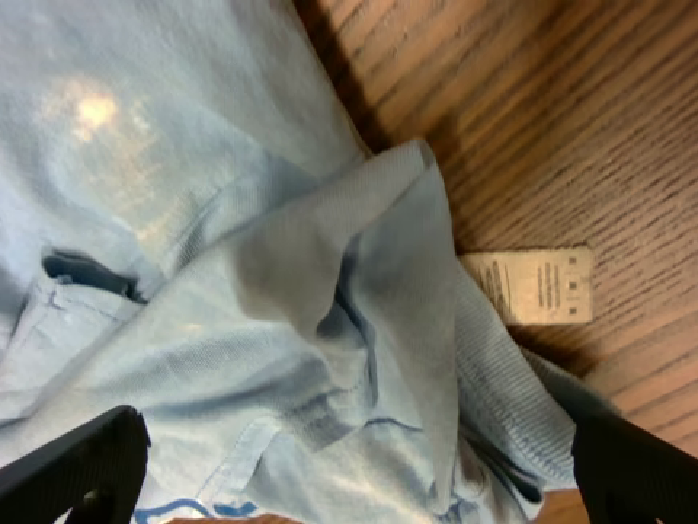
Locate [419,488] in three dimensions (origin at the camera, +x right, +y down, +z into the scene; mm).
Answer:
(24, 76, 157)

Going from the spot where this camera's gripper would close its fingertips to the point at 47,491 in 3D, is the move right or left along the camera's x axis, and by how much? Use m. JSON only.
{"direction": "left", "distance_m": 0.045}

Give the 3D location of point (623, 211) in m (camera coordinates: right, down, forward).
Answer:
(0.071, -0.013, 0.119)

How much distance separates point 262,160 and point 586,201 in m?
0.086

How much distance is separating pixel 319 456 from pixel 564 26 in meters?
0.146

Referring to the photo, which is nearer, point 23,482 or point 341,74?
point 23,482

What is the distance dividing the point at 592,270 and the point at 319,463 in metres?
0.110

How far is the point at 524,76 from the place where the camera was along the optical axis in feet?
0.356

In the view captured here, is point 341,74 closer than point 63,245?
Yes

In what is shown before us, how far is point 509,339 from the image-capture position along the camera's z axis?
0.454 feet

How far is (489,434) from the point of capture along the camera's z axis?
14.4 centimetres

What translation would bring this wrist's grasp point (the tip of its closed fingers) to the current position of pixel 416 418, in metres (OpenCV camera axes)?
(0.019, 0.013, 0.047)

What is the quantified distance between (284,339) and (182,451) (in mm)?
80

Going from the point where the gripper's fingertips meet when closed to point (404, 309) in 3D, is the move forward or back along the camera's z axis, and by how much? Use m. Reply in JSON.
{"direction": "forward", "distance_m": 0.033}

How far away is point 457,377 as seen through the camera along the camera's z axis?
0.463 ft

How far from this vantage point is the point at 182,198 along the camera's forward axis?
137 millimetres

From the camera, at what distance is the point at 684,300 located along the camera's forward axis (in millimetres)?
128

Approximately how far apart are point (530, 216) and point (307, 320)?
0.218 ft

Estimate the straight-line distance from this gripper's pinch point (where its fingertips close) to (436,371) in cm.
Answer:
4.3

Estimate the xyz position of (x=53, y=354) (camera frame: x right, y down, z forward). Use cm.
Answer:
(-11.8, 3.7, 19.0)

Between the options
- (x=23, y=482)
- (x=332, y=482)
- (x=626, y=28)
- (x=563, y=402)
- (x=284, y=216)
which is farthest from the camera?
(x=332, y=482)

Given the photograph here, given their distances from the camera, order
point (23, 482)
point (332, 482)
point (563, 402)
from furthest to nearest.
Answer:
point (332, 482) > point (563, 402) > point (23, 482)

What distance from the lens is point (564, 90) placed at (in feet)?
0.355

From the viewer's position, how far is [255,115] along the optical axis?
11.9cm

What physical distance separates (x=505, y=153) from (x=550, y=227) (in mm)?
25

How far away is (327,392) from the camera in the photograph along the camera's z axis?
152mm
